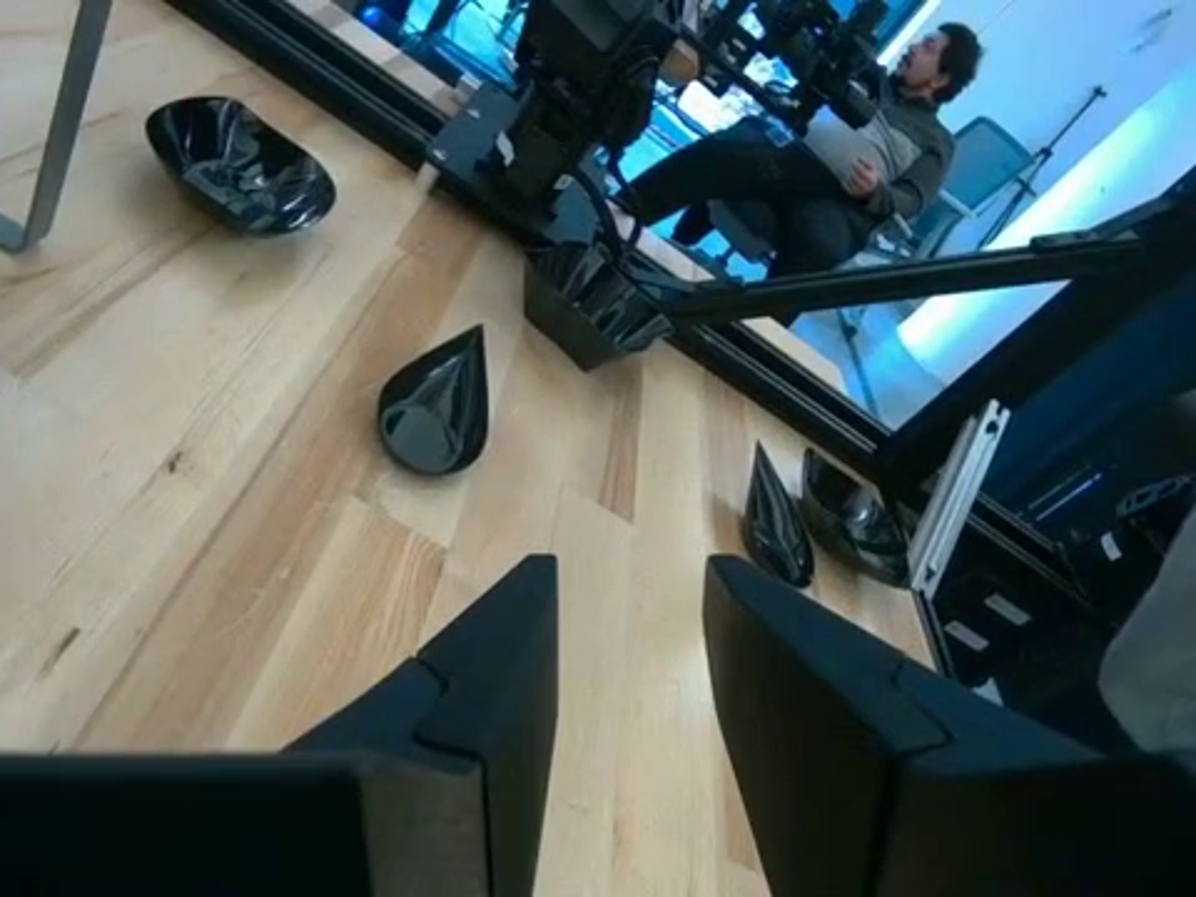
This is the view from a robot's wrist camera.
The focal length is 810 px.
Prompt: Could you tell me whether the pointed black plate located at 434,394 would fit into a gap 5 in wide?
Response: yes

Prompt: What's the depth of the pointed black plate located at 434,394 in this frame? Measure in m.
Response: Looks like 0.353 m.

